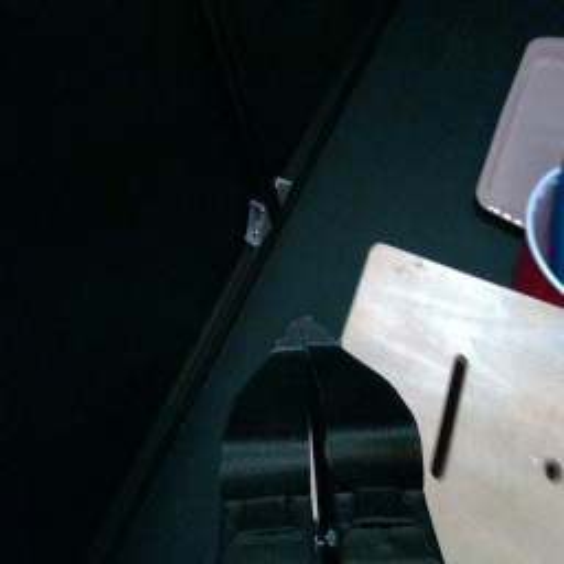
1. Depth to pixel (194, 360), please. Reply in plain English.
Looking through the camera, pixel (194, 360) is about 0.396 m away.
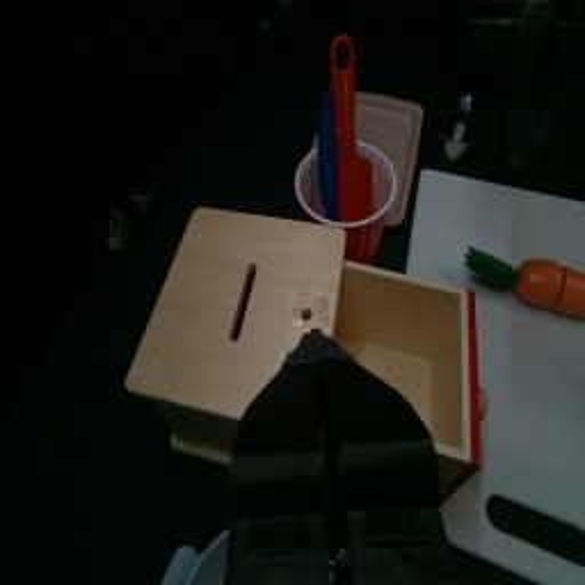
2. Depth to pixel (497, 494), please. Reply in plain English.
Looking through the camera, pixel (497, 494) is about 0.324 m away.
